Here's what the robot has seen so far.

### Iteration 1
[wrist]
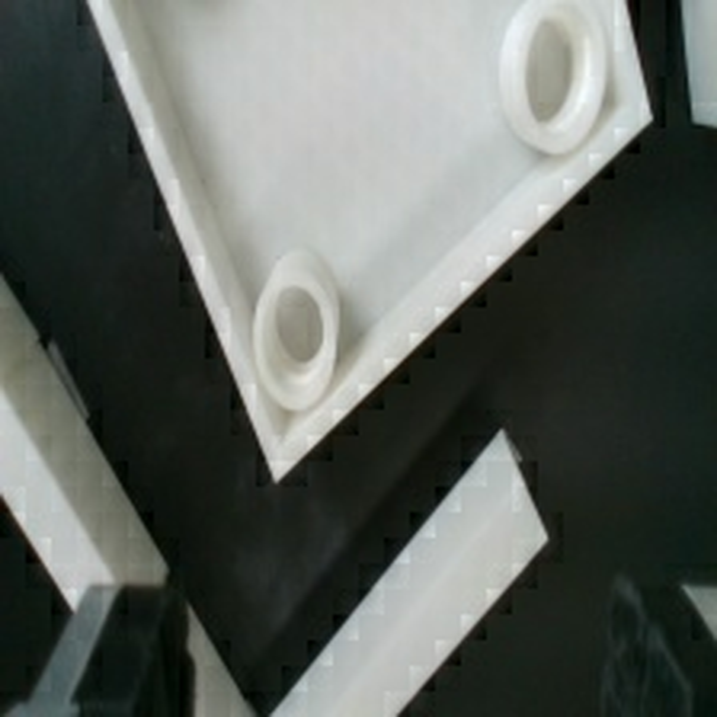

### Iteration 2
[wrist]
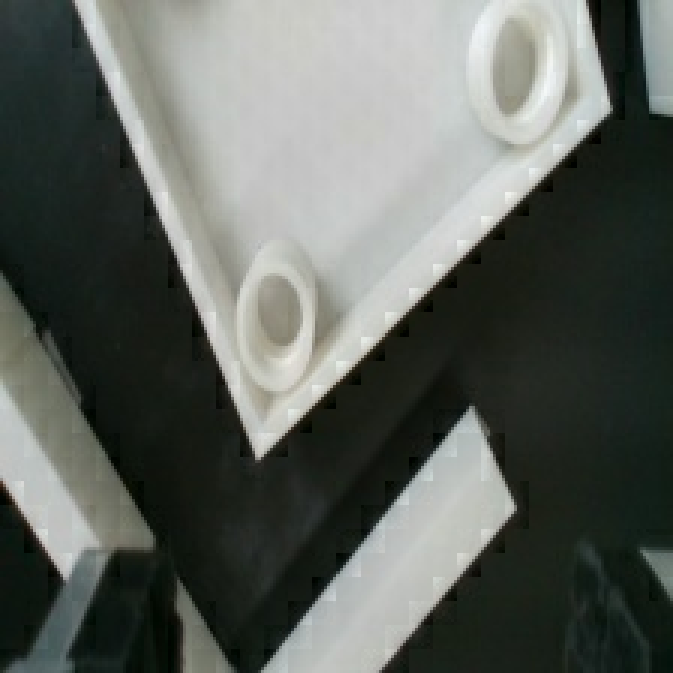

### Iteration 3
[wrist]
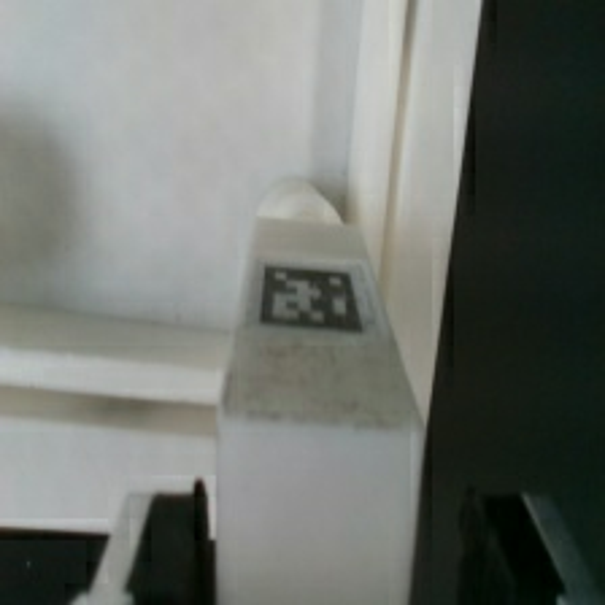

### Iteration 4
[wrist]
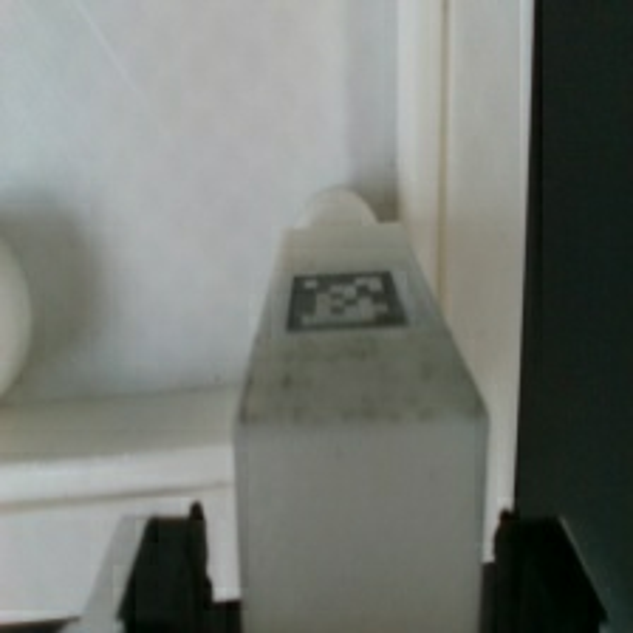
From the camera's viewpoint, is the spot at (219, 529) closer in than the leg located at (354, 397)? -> No
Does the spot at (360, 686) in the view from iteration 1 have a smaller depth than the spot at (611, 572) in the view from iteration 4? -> No
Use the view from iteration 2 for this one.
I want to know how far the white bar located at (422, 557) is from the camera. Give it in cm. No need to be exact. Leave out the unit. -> 22
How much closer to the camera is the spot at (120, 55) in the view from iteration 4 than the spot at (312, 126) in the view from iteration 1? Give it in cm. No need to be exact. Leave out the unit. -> 8
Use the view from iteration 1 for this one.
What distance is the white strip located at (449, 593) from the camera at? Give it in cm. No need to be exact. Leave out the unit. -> 22
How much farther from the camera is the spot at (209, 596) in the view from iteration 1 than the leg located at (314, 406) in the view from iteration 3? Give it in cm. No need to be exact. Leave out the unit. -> 18
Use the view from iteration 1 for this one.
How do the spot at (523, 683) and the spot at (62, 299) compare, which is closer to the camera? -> spot at (62, 299)
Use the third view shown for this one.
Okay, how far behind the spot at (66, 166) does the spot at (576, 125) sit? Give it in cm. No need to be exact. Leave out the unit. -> 4
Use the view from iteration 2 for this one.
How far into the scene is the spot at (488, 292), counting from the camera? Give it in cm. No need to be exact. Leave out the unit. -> 23
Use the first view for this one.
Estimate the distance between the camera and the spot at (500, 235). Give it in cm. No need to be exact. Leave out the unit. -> 19
